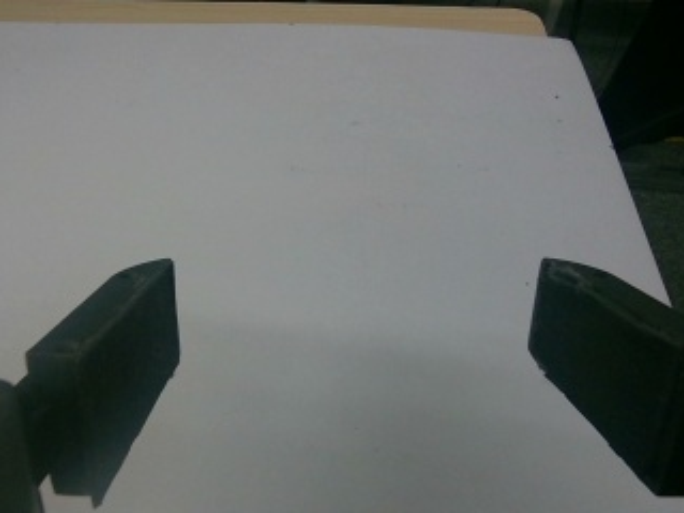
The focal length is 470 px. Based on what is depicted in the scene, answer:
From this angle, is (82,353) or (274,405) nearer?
(82,353)

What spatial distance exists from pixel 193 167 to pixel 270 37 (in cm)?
15.3

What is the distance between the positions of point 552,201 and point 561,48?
0.16 metres

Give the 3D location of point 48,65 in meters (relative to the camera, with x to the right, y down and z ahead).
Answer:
(-0.219, -0.143, 0.329)

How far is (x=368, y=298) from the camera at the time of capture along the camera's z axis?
0.20 meters

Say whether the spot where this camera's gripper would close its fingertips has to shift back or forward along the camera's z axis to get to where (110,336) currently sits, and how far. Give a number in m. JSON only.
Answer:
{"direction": "back", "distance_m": 0.045}

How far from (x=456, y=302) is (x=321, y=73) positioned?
19.3cm

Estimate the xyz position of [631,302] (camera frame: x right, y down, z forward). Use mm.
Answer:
(48, 8, 81)

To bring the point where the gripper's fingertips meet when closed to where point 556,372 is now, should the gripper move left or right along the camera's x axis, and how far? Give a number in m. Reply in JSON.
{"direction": "right", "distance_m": 0.041}

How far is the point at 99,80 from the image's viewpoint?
12.30 inches

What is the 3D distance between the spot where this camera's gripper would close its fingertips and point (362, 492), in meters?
0.08

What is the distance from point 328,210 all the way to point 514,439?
4.96 inches

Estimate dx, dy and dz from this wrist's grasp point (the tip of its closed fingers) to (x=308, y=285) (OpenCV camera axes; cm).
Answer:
(-1.6, 0.6, 8.6)

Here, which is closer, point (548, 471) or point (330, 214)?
point (548, 471)

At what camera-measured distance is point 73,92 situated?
30.2 centimetres

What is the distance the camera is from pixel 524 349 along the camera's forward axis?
0.18 m

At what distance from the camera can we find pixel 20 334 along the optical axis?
0.602ft

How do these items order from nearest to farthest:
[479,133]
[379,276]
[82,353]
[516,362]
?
[82,353], [516,362], [379,276], [479,133]

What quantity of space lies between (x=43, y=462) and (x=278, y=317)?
0.419 feet

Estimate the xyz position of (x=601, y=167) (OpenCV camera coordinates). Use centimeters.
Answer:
(13.3, -4.6, 24.7)

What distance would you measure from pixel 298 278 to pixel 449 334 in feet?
0.22

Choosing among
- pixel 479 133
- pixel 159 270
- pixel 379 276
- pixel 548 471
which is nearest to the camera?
pixel 159 270

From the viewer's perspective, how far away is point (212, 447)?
155 millimetres

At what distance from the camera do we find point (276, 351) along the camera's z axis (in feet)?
0.59

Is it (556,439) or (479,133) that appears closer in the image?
(556,439)

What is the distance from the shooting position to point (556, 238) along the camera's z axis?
0.22 m

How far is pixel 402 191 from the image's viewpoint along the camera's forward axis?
23.6cm
